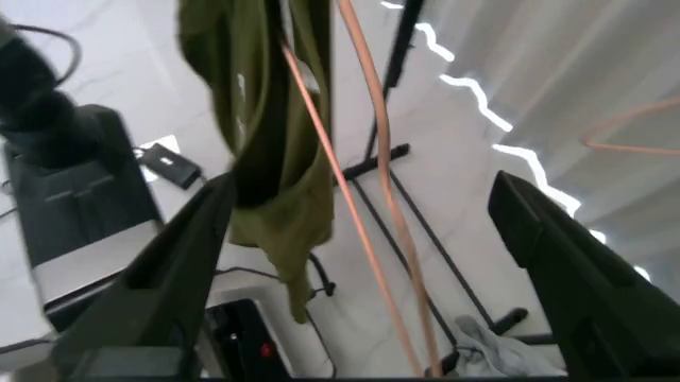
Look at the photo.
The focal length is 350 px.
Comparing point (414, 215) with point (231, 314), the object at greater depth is point (414, 215).
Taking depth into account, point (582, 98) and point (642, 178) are 30.2 centimeters apart.
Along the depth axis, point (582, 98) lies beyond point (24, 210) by 66.8 centimeters.
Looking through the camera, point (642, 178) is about 100.9 centimeters away.
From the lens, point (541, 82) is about 120.2 centimeters away.
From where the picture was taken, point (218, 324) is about 86.0 centimeters away.
